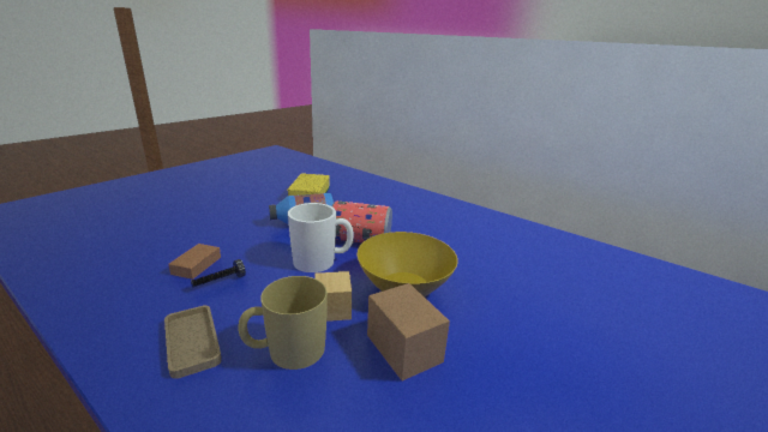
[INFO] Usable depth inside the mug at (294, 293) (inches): 3
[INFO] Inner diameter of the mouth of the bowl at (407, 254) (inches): 6
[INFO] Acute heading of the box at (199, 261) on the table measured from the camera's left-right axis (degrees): 75
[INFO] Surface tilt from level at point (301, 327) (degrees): 88
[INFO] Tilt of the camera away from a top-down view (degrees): 65
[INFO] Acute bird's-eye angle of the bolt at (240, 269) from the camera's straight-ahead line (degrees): 48
